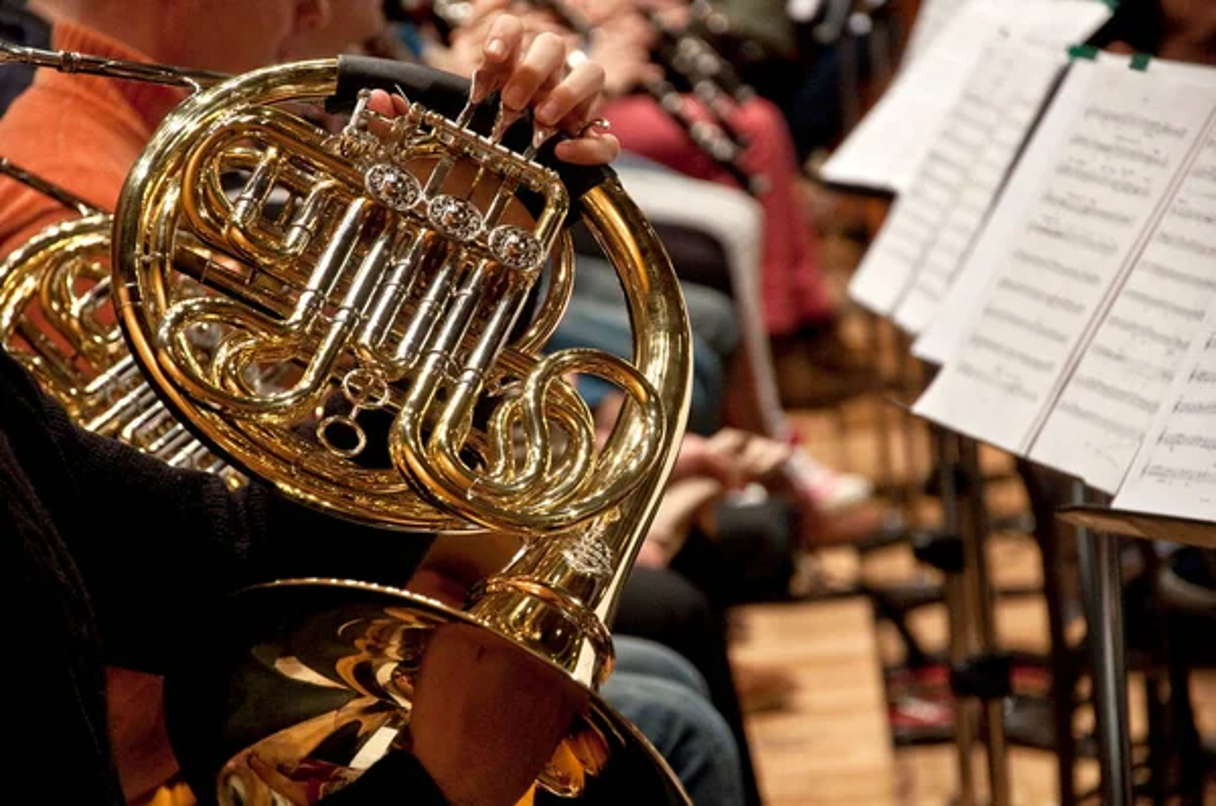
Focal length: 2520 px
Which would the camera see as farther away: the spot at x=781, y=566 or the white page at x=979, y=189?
the spot at x=781, y=566

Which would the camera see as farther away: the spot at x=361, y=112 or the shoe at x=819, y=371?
the shoe at x=819, y=371

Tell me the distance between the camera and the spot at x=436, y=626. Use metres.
1.71 m

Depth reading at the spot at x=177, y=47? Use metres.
2.04 m

